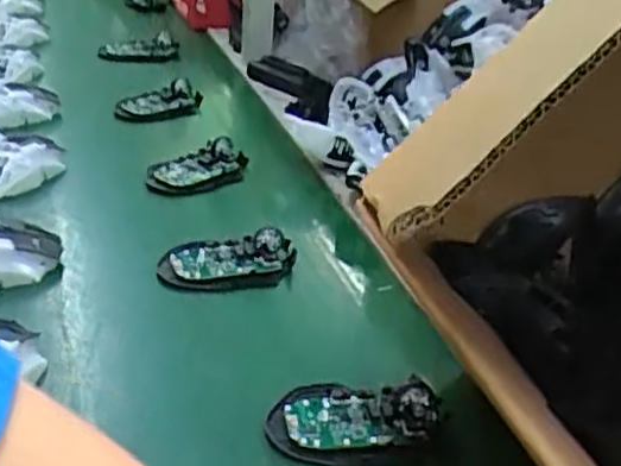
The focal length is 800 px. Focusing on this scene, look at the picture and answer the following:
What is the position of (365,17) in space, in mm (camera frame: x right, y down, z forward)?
(67, -265, 986)

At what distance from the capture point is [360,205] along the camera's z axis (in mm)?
489

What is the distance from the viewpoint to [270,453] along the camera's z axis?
50.2 cm

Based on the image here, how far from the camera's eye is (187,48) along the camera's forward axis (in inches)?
45.09

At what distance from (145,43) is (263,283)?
0.581m

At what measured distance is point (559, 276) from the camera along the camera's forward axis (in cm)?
54.8

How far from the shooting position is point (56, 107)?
88.1 centimetres

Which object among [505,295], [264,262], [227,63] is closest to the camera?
[505,295]

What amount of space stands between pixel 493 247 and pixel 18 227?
375 mm

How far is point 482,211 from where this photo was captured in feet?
1.758

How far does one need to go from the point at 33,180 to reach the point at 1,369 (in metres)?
0.576

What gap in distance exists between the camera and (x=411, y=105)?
780 mm

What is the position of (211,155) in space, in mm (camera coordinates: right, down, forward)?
(-99, -78, 805)

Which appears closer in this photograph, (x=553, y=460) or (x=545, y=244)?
(x=553, y=460)

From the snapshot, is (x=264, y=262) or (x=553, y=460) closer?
(x=553, y=460)

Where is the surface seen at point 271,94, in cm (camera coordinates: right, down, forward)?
(-4.9, -17.3, 100.0)

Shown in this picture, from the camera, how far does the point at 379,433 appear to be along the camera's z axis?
0.512m

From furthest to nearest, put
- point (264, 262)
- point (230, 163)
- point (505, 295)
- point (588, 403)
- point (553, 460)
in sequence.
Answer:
point (230, 163), point (264, 262), point (505, 295), point (588, 403), point (553, 460)

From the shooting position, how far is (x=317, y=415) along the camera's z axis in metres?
0.518

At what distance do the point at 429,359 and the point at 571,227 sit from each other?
172mm

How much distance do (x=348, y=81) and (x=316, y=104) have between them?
1.96 inches

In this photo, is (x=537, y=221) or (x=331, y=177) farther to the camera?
(x=331, y=177)

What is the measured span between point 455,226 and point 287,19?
1.944 feet
